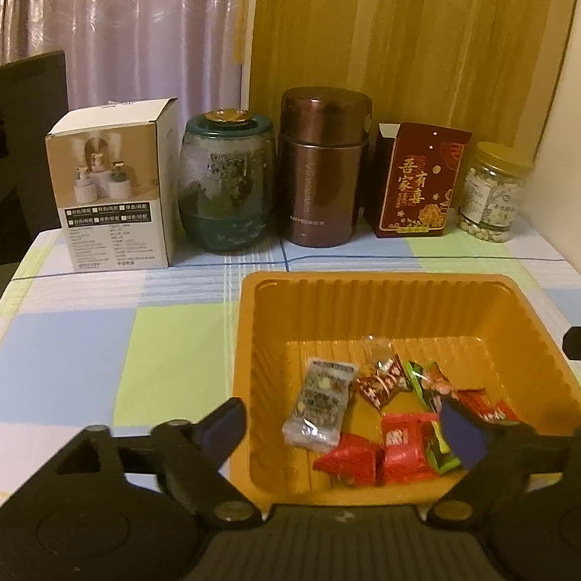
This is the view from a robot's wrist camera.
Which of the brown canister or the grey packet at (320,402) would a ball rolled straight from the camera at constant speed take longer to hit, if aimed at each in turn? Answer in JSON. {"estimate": "the brown canister"}
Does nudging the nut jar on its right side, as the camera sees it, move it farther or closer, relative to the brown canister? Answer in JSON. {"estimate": "closer"}
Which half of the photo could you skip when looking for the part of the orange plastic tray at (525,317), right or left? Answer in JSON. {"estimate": "left"}
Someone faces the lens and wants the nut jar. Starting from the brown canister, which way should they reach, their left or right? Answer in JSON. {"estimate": "left"}
